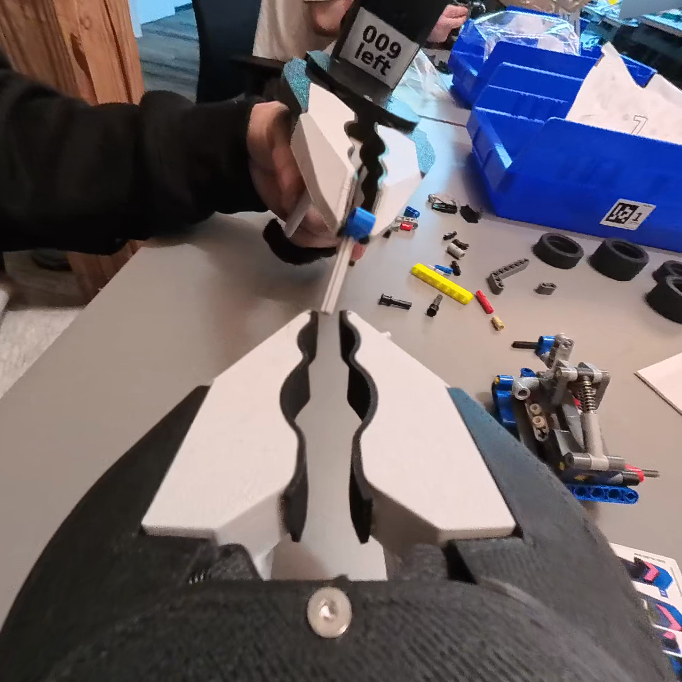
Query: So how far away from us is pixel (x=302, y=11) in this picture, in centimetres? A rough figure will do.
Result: I'd estimate 101cm.
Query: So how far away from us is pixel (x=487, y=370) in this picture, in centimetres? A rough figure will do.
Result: I'd estimate 27cm.
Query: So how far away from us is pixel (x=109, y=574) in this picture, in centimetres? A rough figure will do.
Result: I'd estimate 5cm.
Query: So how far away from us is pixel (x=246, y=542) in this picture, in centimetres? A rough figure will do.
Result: I'd estimate 7cm.
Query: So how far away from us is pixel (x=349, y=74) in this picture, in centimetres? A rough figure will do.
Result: I'd estimate 22cm.
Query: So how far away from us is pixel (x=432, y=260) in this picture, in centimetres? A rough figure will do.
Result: I'd estimate 35cm.
